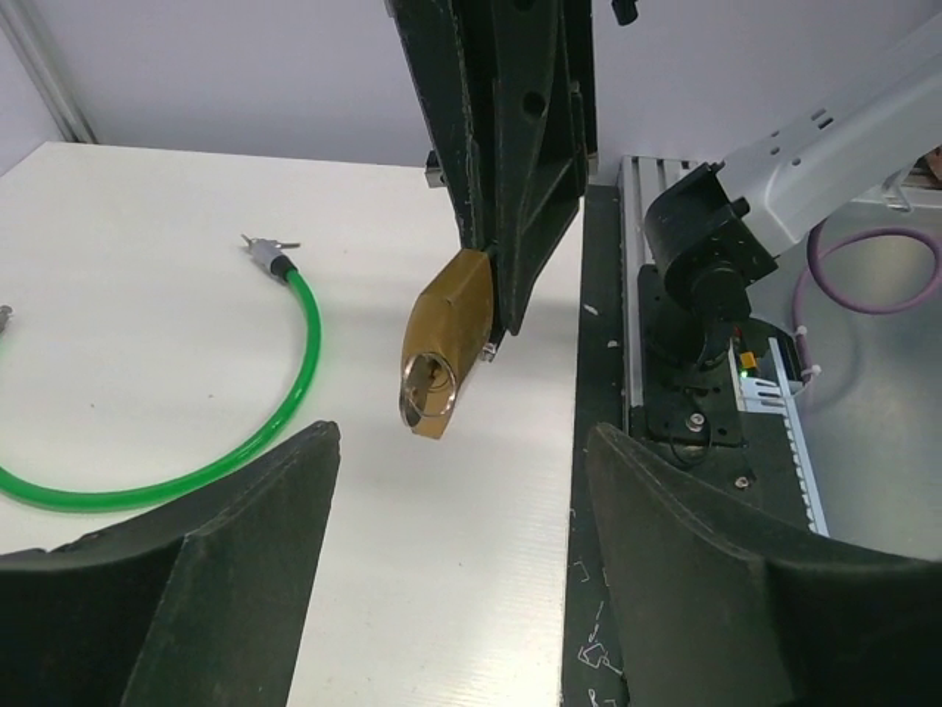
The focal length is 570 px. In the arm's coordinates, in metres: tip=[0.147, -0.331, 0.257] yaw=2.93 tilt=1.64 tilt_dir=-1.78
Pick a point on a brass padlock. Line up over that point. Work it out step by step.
Brass padlock: pixel (452, 312)
Spot straight below the gripper: (468, 687)
Offset right in the picture ≈ -0.002 m
Offset up in the picture ≈ 0.027 m
Picture right, in the arm's axes = (cos(yaw), sin(yaw)) = (cos(2.93), sin(2.93)) = (-0.978, 0.210)
Picture up, in the arm's axes = (-sin(yaw), cos(yaw)) = (-0.210, -0.978)
Move = offset right × picture right + offset up × picture up = -0.002 × (-0.978, 0.210) + 0.027 × (-0.210, -0.978) = (-0.004, -0.027) m
Goal = tip + move = (0.147, -0.331) + (-0.004, -0.027) = (0.143, -0.358) m
Length of the move = √((-0.004)² + (-0.027)²) = 0.027 m
Lined up to begin with (within 0.02 m)? 0.027 ≥ 0.02, so no
